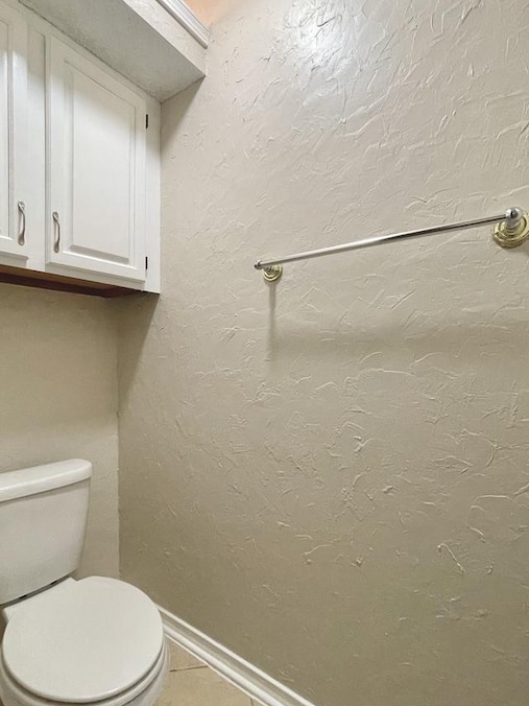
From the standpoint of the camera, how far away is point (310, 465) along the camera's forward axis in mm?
1022

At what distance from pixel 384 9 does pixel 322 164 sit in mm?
364

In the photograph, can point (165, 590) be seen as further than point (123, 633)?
Yes

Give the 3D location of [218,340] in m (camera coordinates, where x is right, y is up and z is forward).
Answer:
(-0.16, 0.04, 1.21)

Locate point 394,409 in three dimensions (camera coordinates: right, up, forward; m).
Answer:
(0.31, -0.14, 0.90)

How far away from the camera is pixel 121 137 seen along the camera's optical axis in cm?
124

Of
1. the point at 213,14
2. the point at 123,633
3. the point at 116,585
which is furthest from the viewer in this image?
the point at 213,14

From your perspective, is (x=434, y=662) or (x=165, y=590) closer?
(x=434, y=662)

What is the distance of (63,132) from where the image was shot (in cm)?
107

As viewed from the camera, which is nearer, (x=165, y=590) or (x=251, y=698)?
(x=251, y=698)

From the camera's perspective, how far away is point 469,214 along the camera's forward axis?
2.71ft

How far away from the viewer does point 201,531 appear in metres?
1.24

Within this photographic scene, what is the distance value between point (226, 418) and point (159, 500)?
487 millimetres

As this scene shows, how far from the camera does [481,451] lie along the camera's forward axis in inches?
31.6

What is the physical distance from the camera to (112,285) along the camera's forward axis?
1.25 metres

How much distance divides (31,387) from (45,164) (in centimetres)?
74

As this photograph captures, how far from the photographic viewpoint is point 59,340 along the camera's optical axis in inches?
52.9

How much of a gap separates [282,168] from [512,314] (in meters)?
0.71

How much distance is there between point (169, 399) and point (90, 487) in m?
0.43

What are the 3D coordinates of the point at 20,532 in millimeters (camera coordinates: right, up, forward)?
(-707, -517, 997)

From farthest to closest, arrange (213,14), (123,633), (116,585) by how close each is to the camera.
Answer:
1. (213,14)
2. (116,585)
3. (123,633)

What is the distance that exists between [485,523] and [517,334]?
1.31 feet

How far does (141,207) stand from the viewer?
4.30 ft
